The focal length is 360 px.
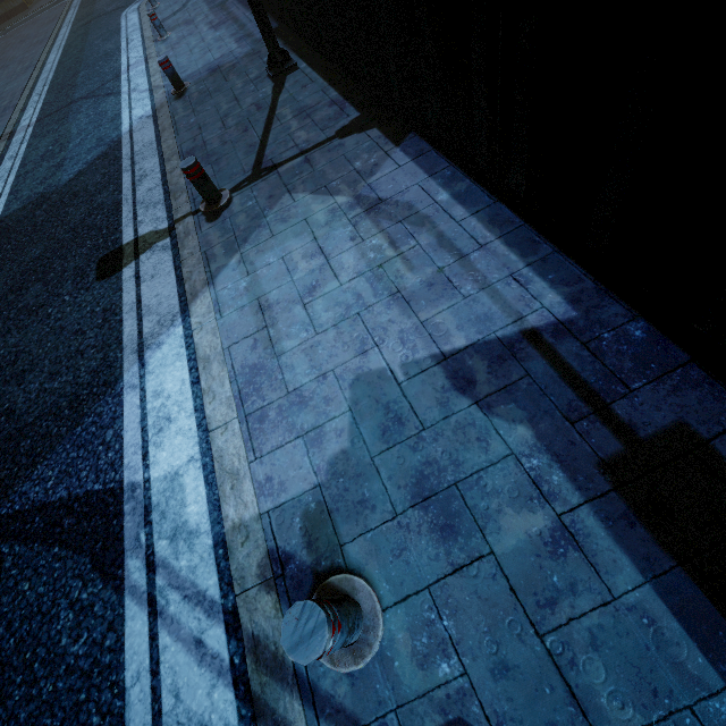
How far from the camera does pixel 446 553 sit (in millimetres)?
2139

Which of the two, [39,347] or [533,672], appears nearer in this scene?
[533,672]

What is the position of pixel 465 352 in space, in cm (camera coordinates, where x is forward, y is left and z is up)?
(276, -78, 8)

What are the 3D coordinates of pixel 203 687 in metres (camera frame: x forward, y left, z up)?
(2.16, 0.95, -1.93)

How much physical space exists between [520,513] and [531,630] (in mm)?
561

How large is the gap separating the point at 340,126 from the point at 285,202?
5.10 ft

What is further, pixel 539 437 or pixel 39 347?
pixel 39 347

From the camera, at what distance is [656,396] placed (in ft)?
7.33

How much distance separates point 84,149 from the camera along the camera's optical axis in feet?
25.3

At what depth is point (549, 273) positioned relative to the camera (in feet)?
9.48

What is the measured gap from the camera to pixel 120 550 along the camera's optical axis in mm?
2756

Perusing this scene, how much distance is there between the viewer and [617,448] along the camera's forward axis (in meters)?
2.15

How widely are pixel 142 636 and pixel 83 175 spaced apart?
318 inches

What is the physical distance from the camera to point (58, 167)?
762 cm

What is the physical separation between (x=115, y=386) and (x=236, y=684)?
289 cm

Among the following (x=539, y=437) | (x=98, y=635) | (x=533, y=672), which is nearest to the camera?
(x=533, y=672)

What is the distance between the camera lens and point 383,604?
2102mm

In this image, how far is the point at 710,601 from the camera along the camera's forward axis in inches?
68.1

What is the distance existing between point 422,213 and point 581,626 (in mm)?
3416

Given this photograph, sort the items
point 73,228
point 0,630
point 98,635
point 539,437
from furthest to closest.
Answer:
point 73,228 → point 0,630 → point 98,635 → point 539,437

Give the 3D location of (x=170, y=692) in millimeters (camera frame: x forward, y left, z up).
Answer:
(2188, 1159, -1986)

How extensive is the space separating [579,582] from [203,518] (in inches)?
97.2

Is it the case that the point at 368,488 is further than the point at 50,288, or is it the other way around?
the point at 50,288
